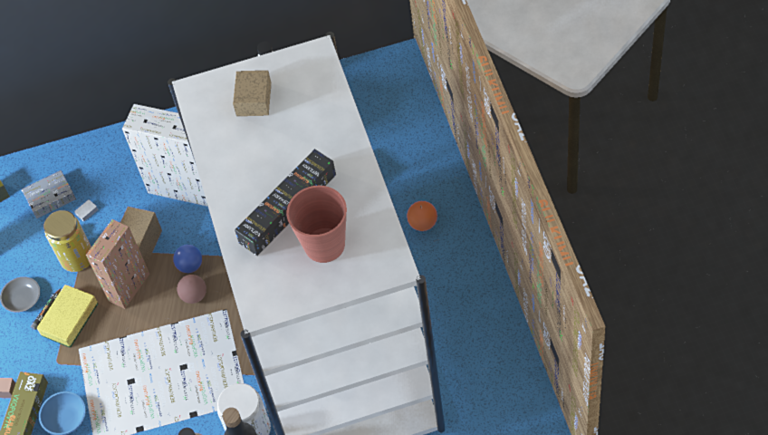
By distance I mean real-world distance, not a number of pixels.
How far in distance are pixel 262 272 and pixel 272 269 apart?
1.6 cm

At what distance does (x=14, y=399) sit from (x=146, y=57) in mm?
822

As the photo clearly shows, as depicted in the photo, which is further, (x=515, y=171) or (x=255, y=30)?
(x=255, y=30)

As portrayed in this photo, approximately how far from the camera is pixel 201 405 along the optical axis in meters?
2.865

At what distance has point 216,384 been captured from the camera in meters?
2.886

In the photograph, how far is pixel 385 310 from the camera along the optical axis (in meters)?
2.460

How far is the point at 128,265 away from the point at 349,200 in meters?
0.690

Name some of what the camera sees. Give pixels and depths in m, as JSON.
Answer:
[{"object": "ball", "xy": [187, 258], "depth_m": 2.981}]

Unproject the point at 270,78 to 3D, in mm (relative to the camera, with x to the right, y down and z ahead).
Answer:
(-191, -234, 2547)

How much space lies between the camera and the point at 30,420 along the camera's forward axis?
9.357ft

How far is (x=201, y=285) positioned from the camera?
9.692 ft

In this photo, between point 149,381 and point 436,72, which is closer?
point 149,381

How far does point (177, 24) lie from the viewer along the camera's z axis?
321.9 cm

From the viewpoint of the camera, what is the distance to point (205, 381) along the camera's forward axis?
2892 millimetres

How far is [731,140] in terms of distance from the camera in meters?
4.121

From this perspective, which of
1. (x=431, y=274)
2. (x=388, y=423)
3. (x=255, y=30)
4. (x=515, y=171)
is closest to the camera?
(x=515, y=171)

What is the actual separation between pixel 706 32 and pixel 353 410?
211.1 cm

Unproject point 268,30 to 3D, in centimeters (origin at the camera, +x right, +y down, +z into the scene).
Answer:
(-25.3, -40.9, 331.7)
